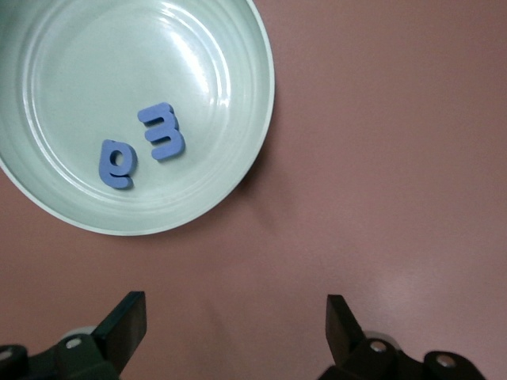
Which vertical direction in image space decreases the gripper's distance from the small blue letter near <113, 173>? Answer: up
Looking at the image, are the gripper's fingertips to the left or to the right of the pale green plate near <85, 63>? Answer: right
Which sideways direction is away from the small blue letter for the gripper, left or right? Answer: right
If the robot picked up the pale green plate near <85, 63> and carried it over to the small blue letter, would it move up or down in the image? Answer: down
